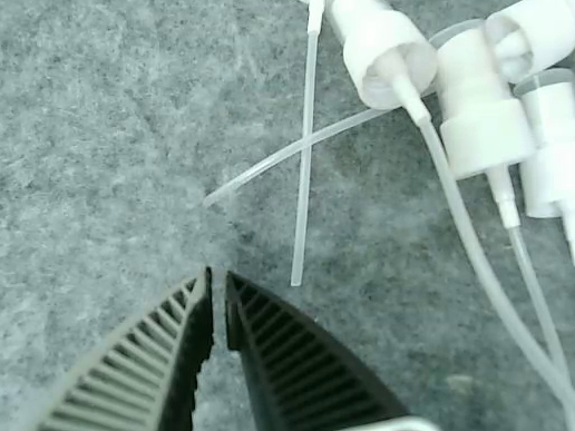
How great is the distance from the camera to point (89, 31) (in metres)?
0.162

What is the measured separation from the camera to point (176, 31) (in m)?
0.161

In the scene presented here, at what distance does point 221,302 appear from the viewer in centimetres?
14.2

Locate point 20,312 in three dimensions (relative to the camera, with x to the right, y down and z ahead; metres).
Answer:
(-0.077, 0.028, 0.142)

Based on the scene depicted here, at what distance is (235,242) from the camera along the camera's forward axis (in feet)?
0.475

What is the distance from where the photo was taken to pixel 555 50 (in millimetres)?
147

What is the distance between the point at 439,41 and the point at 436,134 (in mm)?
30

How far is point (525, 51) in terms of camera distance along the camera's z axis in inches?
5.85

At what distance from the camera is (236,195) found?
148 mm

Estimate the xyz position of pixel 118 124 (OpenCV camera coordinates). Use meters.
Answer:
(-0.052, -0.028, 0.154)

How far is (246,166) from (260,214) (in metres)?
0.015

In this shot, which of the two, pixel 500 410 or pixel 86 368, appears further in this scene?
pixel 500 410

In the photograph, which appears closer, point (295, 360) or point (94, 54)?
point (295, 360)

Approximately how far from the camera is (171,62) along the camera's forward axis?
15.9 cm

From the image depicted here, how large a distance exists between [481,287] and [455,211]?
0.89 inches

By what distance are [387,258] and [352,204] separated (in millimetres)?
19

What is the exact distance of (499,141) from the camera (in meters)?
0.132

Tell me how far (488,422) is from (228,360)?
71 mm

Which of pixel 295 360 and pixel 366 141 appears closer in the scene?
pixel 295 360

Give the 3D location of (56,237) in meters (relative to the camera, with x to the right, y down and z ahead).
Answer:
(-0.068, 0.007, 0.146)

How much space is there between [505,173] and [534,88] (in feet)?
0.093
